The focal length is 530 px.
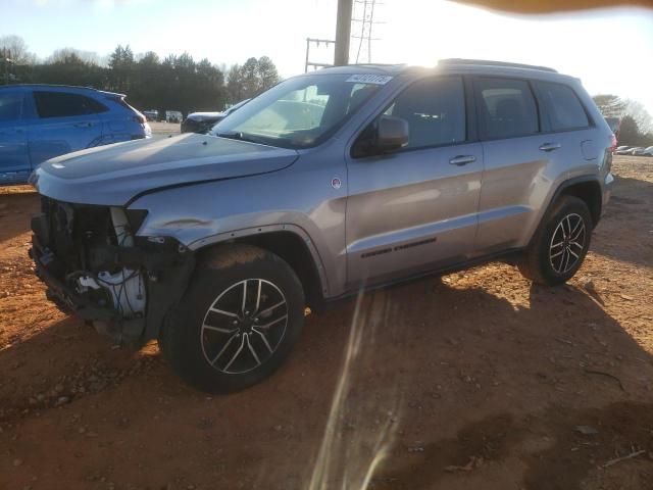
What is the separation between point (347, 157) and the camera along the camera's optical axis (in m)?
3.25

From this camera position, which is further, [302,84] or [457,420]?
[302,84]

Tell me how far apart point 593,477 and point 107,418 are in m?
2.49

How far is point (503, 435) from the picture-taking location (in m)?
2.85

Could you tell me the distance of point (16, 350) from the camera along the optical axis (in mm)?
3477

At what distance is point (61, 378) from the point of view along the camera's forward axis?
10.5 ft

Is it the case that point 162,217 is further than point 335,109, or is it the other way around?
point 335,109

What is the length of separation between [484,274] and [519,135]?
5.13 feet

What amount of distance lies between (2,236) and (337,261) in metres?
4.66

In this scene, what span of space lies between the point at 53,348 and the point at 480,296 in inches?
134

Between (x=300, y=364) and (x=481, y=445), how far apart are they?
4.05ft

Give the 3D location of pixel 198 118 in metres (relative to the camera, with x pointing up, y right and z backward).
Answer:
(1.23, -1.25, -5.19)

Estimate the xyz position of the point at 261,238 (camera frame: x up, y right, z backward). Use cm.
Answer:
(4, -38, -312)

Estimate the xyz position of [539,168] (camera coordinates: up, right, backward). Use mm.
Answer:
(620, 1734, -4336)

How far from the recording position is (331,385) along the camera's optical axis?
3252mm

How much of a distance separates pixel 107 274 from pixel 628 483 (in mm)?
2807

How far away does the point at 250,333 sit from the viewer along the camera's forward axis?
121 inches

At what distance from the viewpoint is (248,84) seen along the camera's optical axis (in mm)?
71438

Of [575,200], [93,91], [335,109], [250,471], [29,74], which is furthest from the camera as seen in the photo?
[29,74]

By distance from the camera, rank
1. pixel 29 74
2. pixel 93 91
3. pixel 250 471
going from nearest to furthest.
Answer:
pixel 250 471 → pixel 93 91 → pixel 29 74

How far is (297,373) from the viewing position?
3.38 metres

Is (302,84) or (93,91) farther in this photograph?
(93,91)

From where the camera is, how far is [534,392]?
3.27 meters
